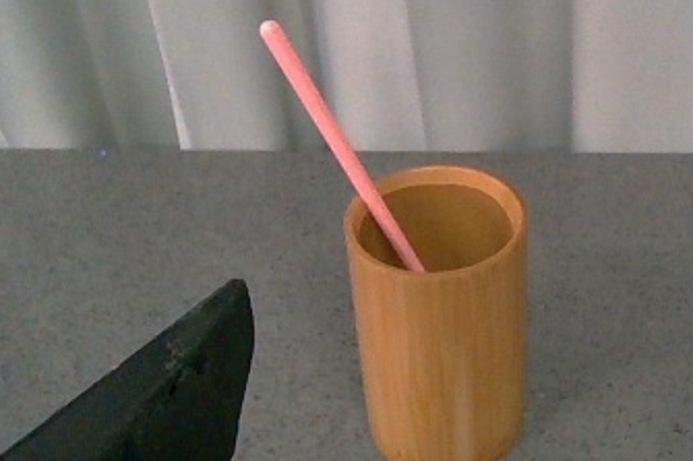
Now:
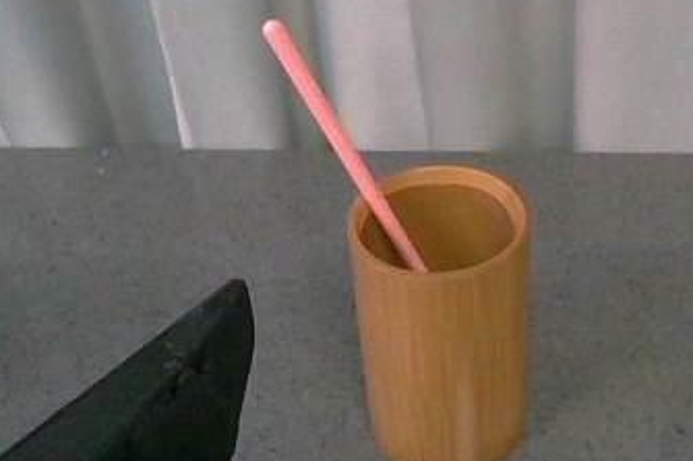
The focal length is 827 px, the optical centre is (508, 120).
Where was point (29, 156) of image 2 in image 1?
[28, 157]
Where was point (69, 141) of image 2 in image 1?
[67, 143]
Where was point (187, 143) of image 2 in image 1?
[185, 144]
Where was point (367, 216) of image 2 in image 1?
[364, 216]
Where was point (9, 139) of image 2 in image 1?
[7, 141]
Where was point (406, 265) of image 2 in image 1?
[403, 265]
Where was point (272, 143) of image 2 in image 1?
[270, 144]
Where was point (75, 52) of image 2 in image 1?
[73, 54]
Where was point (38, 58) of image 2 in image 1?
[36, 60]
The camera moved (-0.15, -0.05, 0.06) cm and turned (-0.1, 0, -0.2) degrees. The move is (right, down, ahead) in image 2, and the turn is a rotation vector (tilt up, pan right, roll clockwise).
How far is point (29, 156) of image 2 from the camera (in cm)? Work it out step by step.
In image 1: (28, 157)
Lens distortion: small
Without the rotation = (28, 157) rotated by (0.1, 0, 0.2) degrees = (28, 154)
Disparity in y = 154 - 156 = -2 px, too small to triangulate
Depth by eye ≈ 65.0 cm
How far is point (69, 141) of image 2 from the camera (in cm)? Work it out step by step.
In image 1: (67, 143)
Lens distortion: small
Without the rotation = (67, 143) rotated by (0.1, 0, 0.2) degrees = (67, 140)
Disparity in x = 67 - 69 = -2 px, too small to triangulate
Depth by eye ≈ 68.2 cm
